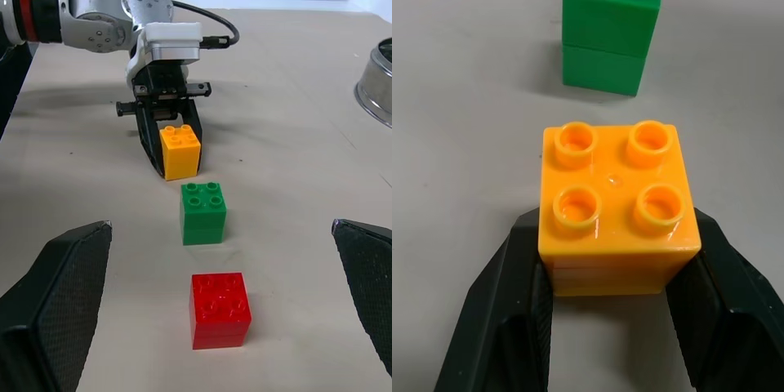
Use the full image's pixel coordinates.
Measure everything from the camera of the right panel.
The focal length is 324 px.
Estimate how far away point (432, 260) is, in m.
0.102
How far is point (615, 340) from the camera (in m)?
0.088
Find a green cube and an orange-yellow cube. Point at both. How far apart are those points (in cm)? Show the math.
Green cube: at (608, 40), depth ≈ 11.7 cm
Orange-yellow cube: at (613, 213), depth ≈ 7.0 cm
Offset across the image ≈ 6.1 cm
Depth offset = 11.7 − 7.0 = 4.7 cm
Straight-line distance = √(offset across the image² + depth offset²) = √(6.1² + 4.7²) = 7.7 cm
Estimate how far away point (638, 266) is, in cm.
7.3
